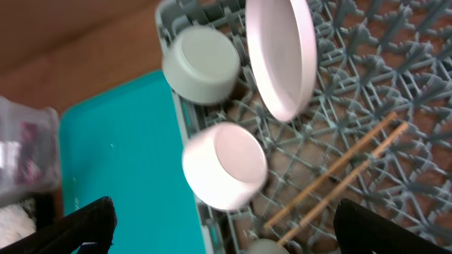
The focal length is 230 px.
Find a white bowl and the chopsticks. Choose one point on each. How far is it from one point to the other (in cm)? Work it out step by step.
White bowl: at (203, 63), depth: about 31.7 cm
Chopsticks: at (347, 182), depth: about 32.0 cm
Difference across the image: about 26.1 cm
Depth difference = 32.0 - 31.7 = 0.3 cm
Distance = sqrt(difference across the image^2 + depth difference^2) = sqrt(26.1^2 + 0.3^2) = 26.1 cm
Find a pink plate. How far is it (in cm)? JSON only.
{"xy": [283, 57], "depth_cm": 30.1}
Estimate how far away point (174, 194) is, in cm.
41.4
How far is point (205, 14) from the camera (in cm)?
41.3
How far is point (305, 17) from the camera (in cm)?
20.7
